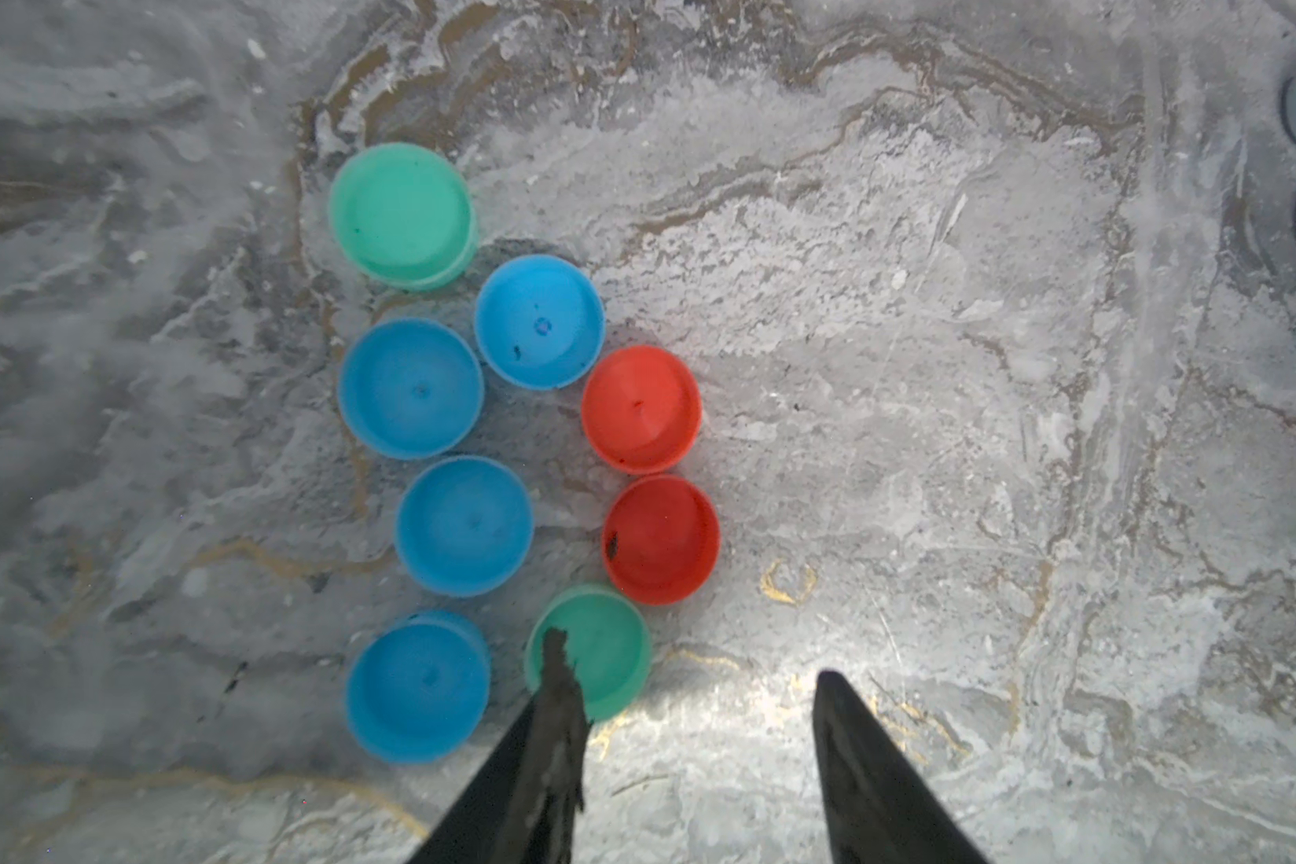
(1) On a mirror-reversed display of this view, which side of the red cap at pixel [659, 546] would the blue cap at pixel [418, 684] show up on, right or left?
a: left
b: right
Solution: b
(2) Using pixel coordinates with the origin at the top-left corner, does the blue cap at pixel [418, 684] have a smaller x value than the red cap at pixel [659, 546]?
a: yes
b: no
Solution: a
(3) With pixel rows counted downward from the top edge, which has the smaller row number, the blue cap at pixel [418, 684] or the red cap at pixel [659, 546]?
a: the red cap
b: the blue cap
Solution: a
